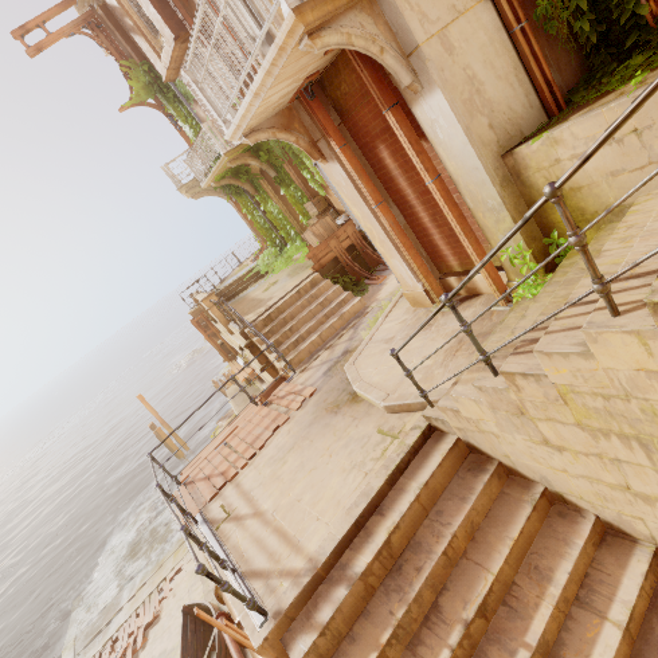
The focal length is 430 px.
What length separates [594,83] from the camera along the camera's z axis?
467 cm

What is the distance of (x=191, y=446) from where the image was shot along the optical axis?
1362 inches

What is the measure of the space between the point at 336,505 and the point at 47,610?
30.4 m

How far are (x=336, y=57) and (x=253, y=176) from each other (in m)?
12.2

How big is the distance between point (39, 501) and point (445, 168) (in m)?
62.4

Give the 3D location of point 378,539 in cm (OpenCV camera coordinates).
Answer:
(57, 233, 485)

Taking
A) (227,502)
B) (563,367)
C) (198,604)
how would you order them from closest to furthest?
(563,367)
(227,502)
(198,604)

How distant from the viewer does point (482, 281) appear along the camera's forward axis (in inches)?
275

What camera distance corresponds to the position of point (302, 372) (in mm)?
10221

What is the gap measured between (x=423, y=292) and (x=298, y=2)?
5.03m

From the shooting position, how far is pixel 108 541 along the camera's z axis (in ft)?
94.6

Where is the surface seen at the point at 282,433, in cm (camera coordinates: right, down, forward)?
(-84, 194, 825)

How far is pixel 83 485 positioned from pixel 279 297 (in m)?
43.5

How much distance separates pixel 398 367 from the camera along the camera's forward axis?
7.04 metres

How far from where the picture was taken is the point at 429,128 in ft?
17.2

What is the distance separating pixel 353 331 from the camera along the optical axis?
1033cm

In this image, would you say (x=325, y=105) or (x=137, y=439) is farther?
(x=137, y=439)

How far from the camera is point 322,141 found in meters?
7.15

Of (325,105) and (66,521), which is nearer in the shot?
(325,105)

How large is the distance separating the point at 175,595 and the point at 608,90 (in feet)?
64.7

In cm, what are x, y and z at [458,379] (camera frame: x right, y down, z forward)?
(164, 62, 530)

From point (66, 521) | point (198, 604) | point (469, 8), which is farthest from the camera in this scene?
point (66, 521)

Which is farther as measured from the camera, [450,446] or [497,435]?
[450,446]
